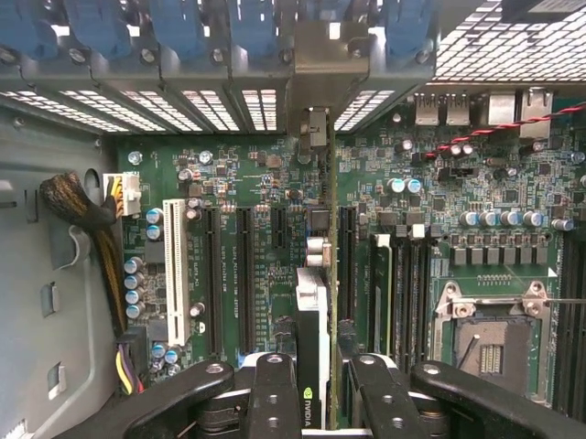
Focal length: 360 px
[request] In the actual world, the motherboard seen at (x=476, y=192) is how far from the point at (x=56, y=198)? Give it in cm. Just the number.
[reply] 22.4
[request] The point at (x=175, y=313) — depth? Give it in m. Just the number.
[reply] 0.210
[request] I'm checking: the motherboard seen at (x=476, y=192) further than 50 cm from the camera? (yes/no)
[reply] No.
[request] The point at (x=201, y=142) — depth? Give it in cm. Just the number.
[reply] 21.4
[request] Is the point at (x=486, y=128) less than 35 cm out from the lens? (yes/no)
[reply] Yes.
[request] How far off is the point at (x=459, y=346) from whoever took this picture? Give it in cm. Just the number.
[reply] 22.8
